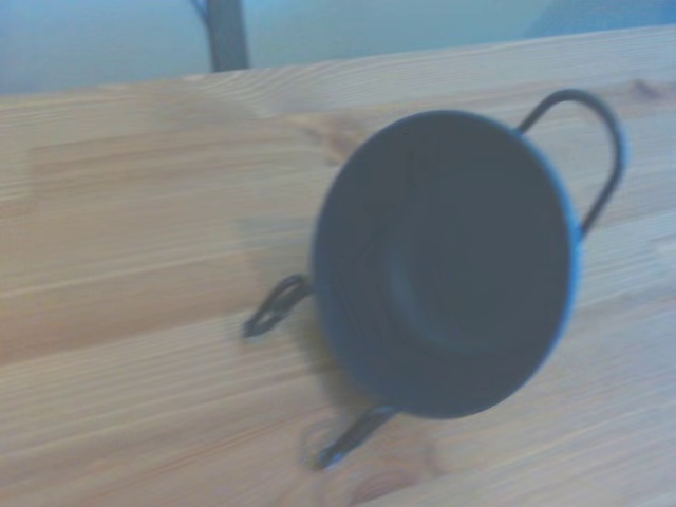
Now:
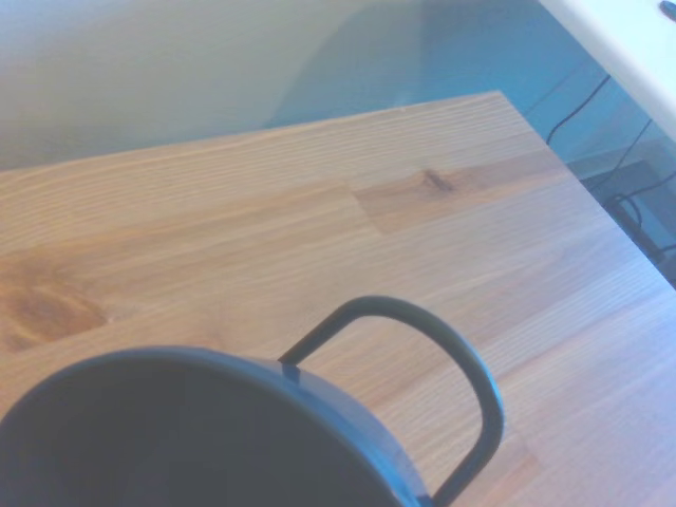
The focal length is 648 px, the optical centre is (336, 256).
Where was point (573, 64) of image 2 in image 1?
out of view
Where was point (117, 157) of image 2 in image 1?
[396, 56]
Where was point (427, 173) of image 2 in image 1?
[636, 82]
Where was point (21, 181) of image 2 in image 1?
[337, 67]
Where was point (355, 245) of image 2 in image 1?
[565, 130]
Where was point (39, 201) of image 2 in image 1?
[348, 80]
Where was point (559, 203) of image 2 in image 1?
out of view
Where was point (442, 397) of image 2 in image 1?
[619, 241]
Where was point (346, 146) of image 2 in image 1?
[569, 57]
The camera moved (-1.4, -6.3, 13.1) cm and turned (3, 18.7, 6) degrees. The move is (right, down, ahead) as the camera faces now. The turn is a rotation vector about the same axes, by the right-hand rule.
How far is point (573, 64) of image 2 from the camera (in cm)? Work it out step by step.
In image 1: out of view, so can't triangulate
Depth by eye ≈ 118.9 cm
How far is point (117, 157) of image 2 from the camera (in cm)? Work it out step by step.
In image 1: (396, 56)
Lens distortion: small
Corrected for the turn = (396, 56) rotated by (-3, -18.7, -6) degrees = (162, 94)
Shift in y = 94 − 157 = -63 px
Pixels from centre = 94 − 256 = -162 px
Depth = (focal length × move down − pixels from centre × move ahead) ÷ shift = (648 × (-6.3) − (-162) × 13.1) ÷ (-63) = (-4082.4 − (-2122.2)) ÷ (-63) = -1960.2 ÷ (-63) = 31.1 cm
